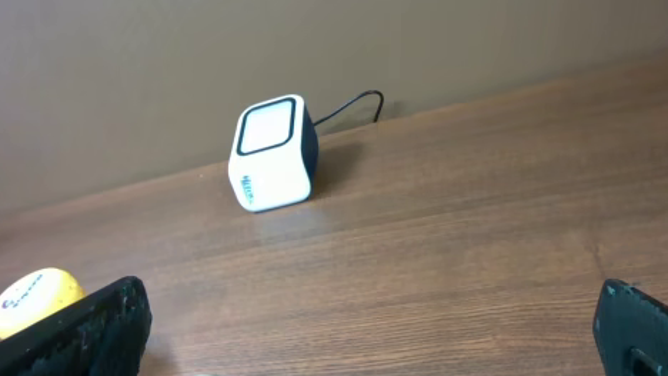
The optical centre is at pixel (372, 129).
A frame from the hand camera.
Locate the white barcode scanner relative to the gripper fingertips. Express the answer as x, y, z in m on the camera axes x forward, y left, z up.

(0.417, 0.105, 0.017)

